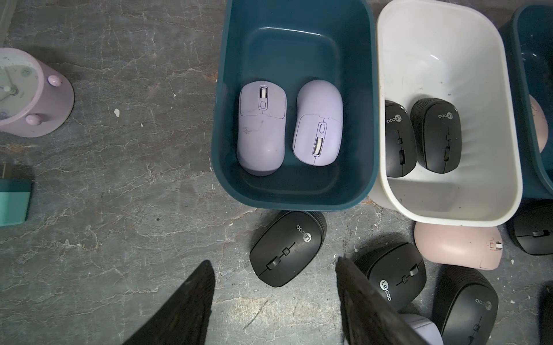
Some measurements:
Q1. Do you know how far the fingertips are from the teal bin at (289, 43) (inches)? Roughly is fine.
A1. Around 11 in to the teal bin at (289, 43).

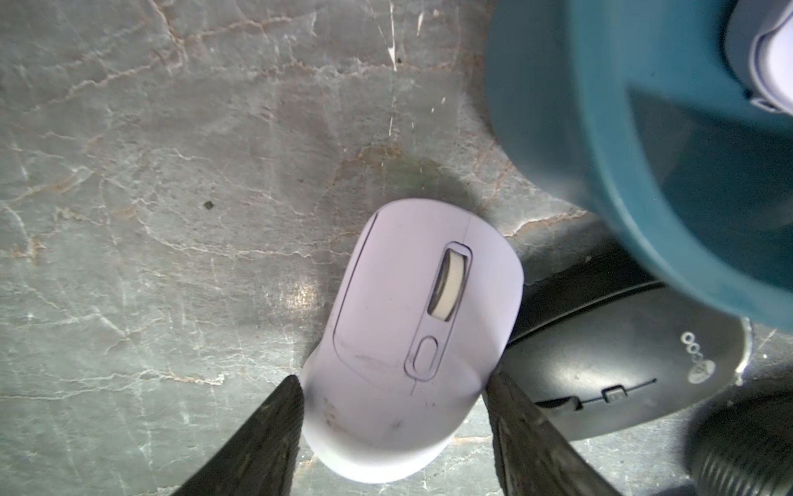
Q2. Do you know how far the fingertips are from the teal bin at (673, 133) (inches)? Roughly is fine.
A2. Around 5 in to the teal bin at (673, 133).

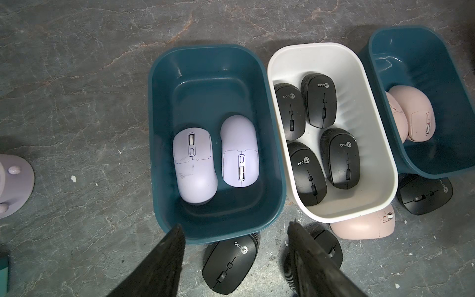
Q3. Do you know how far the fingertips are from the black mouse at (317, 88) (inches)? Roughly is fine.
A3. Around 11 in to the black mouse at (317, 88).

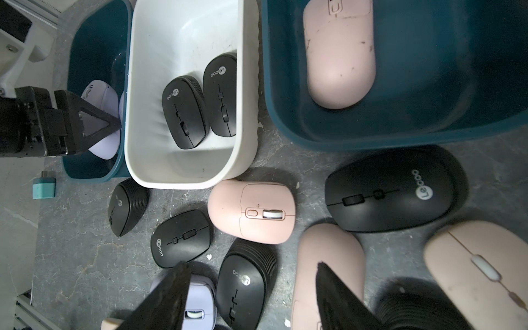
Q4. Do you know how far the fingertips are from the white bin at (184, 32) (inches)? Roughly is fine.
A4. Around 12 in to the white bin at (184, 32).

